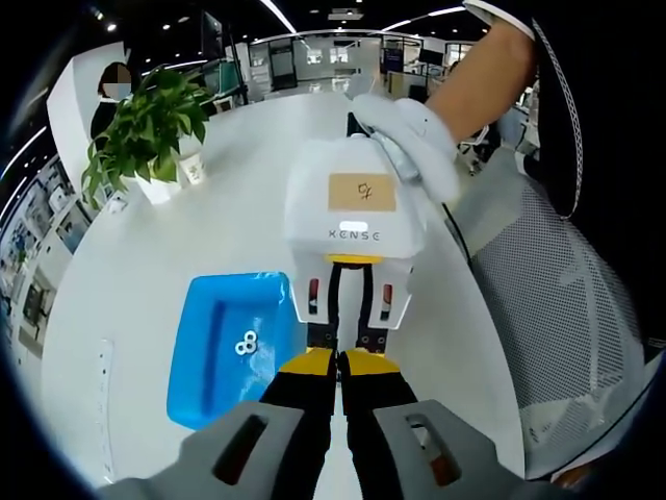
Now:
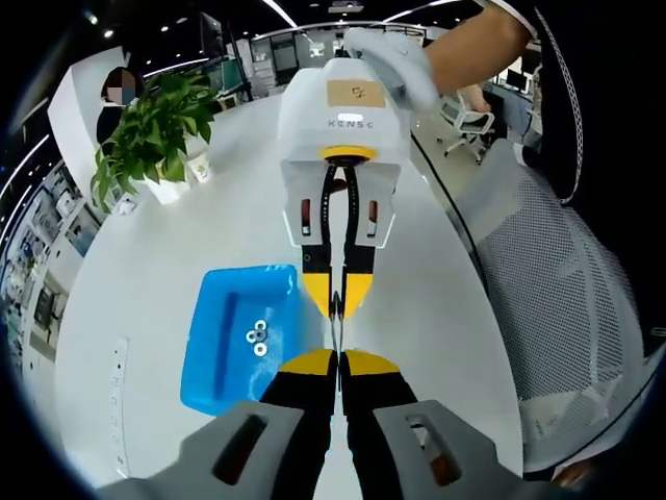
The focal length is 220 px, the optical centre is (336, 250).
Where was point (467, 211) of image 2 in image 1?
[464, 222]
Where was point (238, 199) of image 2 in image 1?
[230, 203]
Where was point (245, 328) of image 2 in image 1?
[234, 339]
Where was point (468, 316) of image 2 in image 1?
[468, 327]
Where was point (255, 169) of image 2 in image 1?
[248, 172]
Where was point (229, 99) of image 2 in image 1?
[225, 102]
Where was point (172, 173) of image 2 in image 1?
[163, 172]
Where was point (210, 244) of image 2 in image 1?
[199, 248]
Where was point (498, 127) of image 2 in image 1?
[492, 138]
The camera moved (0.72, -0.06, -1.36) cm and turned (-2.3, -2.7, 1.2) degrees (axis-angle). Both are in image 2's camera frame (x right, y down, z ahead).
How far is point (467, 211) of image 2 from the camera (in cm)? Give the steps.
Same point in image 1: (464, 222)
Lens distortion: too large to triangulate
Depth ≈ 30.8 cm
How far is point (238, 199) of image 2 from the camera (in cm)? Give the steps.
Same point in image 1: (230, 203)
Lens distortion: too large to triangulate
Depth ≈ 41.8 cm
